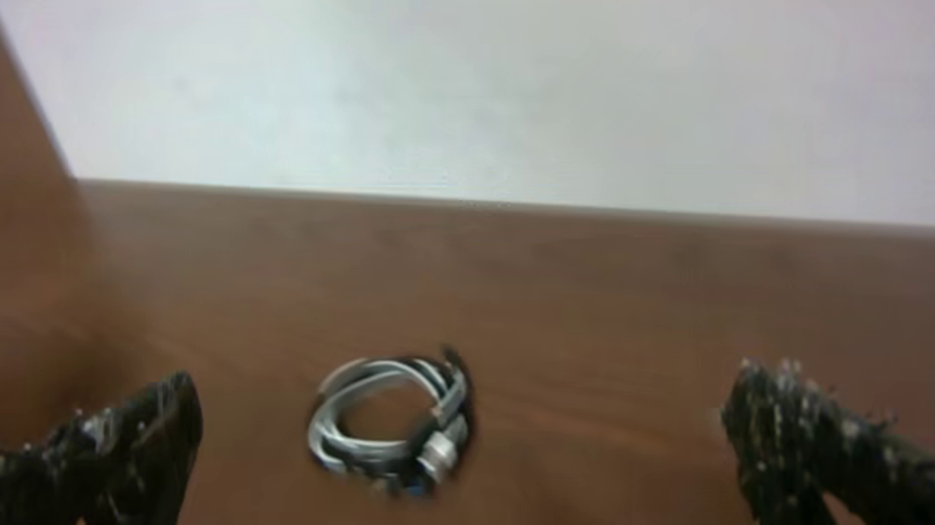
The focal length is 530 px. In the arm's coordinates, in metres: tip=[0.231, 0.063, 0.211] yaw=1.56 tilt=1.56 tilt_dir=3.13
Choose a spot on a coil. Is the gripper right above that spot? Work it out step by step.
Coil: pixel (386, 418)
Going straight down, the gripper lands: below the image
Offset right in the image ≈ -0.079 m
Offset up in the image ≈ 0.218 m
Image right, in the arm's axes = (cos(yaw), sin(yaw)) = (cos(1.56), sin(1.56)) = (0.011, 1.000)
Image up, in the arm's axes = (-sin(yaw), cos(yaw)) = (-1.000, 0.011)
Move = offset right × image right + offset up × image up = -0.079 × (0.011, 1.000) + 0.218 × (-1.000, 0.011) = (-0.219, -0.077) m
Goal = tip + move = (0.231, 0.063) + (-0.219, -0.077) = (0.012, -0.014) m
Length of the move = √((-0.219)² + (-0.077)²) = 0.232 m
Lined up (within 0.02 m)? 0.232 ≥ 0.02, so no
